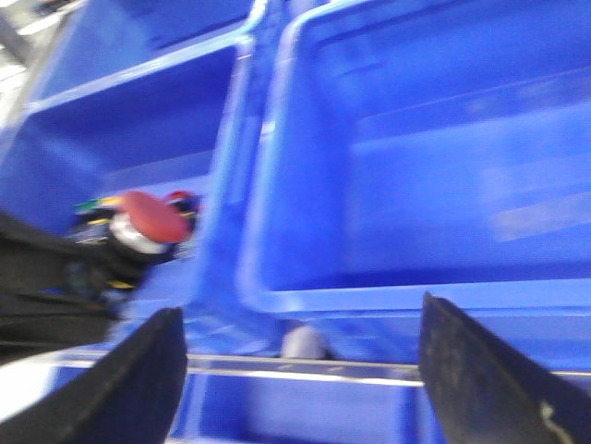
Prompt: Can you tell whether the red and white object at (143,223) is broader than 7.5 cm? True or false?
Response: false

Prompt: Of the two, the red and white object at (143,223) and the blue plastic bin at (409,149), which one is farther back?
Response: the blue plastic bin

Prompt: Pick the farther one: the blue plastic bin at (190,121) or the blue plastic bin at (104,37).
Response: the blue plastic bin at (104,37)

